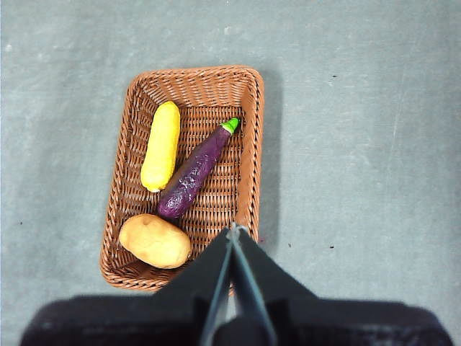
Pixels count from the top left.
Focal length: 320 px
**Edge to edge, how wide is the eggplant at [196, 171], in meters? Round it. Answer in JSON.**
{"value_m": 0.03}

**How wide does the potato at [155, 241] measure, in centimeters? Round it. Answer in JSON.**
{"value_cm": 5}

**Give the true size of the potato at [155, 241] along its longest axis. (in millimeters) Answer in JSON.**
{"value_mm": 90}

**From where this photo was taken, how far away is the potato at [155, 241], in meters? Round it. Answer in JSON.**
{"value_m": 0.39}

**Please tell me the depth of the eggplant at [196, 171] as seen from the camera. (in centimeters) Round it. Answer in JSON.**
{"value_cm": 42}

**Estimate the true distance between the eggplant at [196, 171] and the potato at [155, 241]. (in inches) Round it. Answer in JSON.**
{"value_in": 4}

